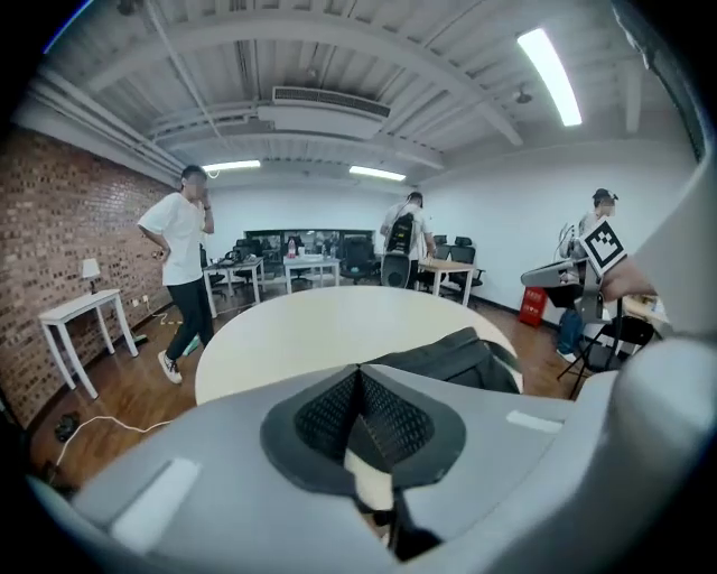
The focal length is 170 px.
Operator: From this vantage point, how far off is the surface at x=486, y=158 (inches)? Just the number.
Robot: 84.0
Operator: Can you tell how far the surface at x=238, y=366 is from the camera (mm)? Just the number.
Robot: 339
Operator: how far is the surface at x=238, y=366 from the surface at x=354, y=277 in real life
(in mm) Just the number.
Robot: 2800
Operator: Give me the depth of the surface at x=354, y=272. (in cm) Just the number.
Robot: 318.2
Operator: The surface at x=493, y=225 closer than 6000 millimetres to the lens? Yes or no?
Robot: Yes
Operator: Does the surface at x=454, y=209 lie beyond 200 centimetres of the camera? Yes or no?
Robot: Yes
